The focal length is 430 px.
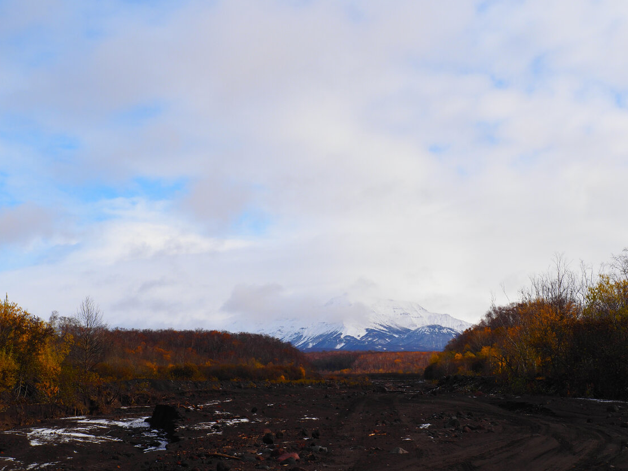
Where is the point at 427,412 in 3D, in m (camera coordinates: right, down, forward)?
(5.22, 8.13, 19.40)

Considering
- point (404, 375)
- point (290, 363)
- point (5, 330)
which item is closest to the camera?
point (5, 330)

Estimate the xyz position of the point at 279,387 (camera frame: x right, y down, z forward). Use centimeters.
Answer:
(-319, 1398, 3892)

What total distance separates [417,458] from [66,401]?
633 inches

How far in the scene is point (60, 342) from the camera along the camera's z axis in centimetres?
2666

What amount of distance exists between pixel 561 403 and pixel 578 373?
408 cm

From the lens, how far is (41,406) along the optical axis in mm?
17453

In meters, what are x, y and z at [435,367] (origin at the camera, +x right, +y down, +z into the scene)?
(16.05, 17.50, 56.04)

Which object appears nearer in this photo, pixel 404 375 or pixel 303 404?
pixel 303 404

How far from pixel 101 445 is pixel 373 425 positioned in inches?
363

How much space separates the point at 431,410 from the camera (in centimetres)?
2027

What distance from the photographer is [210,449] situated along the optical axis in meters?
11.6

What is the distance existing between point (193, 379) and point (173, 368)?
3.15 metres

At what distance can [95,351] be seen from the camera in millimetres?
33644

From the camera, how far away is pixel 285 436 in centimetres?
1346

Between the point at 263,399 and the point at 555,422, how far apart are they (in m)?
17.1

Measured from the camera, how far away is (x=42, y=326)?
65.1ft

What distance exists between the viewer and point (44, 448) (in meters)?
11.0

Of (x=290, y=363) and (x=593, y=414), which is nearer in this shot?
(x=593, y=414)

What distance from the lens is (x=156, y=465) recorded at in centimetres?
995

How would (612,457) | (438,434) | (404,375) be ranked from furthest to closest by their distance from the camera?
(404,375)
(438,434)
(612,457)

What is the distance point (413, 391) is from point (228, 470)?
32.3 meters

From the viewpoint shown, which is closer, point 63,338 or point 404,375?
point 63,338
